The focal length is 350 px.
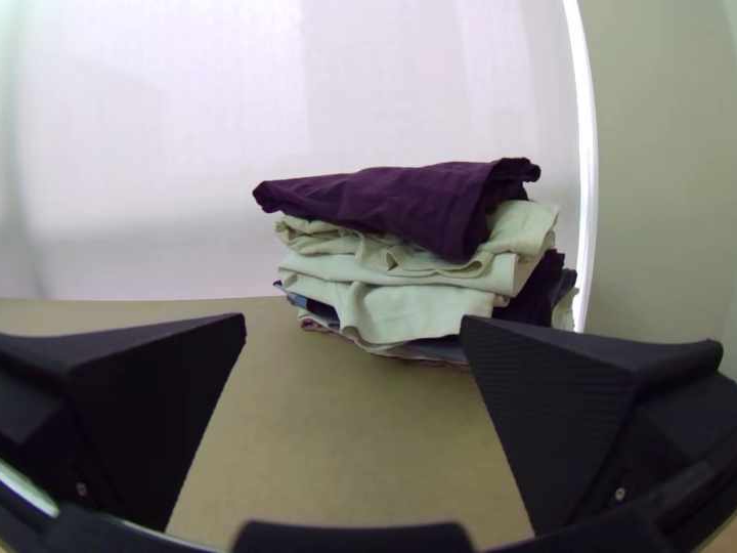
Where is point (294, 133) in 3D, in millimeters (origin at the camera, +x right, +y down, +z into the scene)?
(-132, -252, 579)

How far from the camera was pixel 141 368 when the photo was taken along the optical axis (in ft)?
0.184

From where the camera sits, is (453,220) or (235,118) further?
(235,118)

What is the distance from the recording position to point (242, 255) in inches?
25.36

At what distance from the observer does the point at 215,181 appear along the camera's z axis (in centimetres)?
59.7

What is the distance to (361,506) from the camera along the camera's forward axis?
0.195 m

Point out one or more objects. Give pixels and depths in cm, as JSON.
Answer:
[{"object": "pale blind", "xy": [171, 124], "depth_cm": 55.2}]

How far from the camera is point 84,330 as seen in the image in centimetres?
42.6

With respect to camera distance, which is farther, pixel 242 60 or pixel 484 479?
pixel 242 60

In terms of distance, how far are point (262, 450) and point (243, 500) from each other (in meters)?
0.053

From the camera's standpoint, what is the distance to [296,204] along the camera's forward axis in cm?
38.1

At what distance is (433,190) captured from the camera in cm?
28.0

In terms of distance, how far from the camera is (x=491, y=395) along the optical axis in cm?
9.2

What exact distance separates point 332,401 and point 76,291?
76.1cm

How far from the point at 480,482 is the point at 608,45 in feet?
2.436

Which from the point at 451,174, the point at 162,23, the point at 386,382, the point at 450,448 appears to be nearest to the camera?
the point at 450,448

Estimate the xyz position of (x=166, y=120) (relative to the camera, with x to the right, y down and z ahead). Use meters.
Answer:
(-0.392, -0.292, 0.548)

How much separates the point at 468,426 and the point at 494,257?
137 mm
